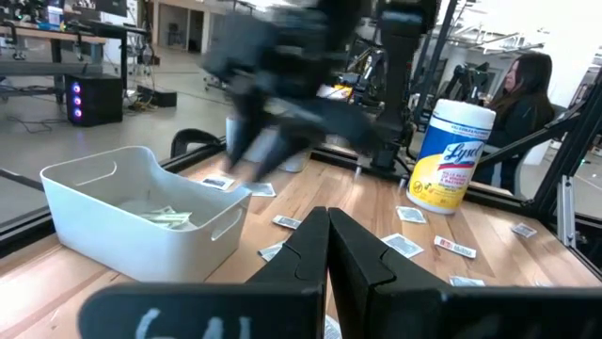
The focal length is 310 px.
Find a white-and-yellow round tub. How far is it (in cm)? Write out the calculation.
Location: (451, 155)
Opposite edges: (431, 210), (467, 104)
Apparent span = √((467 − 431)² + (210 − 104)²) = 112 px
Physical span ≈ 21.4 cm
Depth = focal length × physical span ÷ apparent span = 310 × 21.4 ÷ 112 = 59.2 cm
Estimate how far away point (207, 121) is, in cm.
388.2
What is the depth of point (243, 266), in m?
0.359
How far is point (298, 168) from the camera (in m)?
0.675
